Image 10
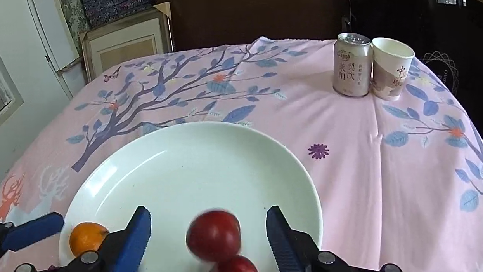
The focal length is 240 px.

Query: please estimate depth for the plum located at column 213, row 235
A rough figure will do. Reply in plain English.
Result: It's 157 millimeters away.
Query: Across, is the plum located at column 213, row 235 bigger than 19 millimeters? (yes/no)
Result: yes
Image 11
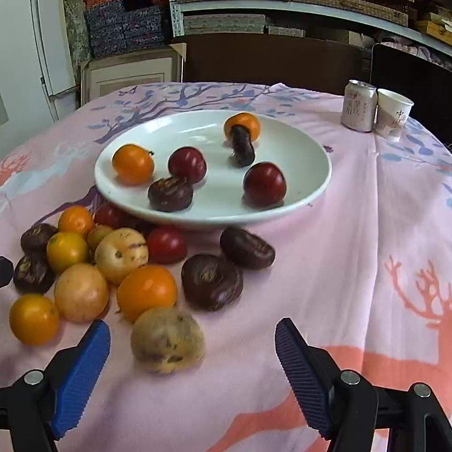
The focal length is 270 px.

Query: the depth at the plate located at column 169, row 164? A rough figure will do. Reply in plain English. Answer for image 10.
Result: I'd estimate 286 millimeters.
